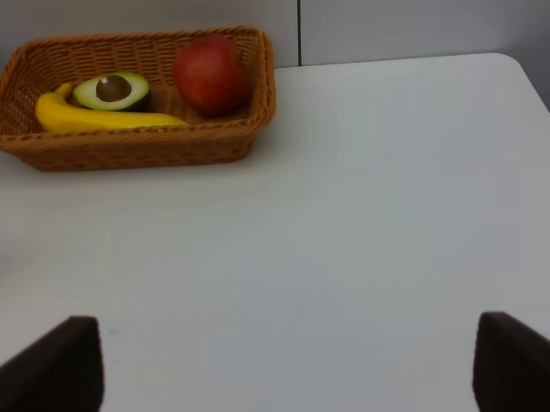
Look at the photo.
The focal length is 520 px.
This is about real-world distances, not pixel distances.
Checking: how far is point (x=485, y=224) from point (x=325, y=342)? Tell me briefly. They're about 19.0 cm apart.
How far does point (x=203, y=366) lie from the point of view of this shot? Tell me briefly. The camera is 38.9 cm from point (x=203, y=366).
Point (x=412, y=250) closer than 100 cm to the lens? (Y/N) Y.
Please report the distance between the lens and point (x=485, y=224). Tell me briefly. Somewhere near 47.1 cm.
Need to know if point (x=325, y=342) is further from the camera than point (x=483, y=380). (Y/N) Y.
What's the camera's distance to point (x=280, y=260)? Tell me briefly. I'd say 45.4 cm.
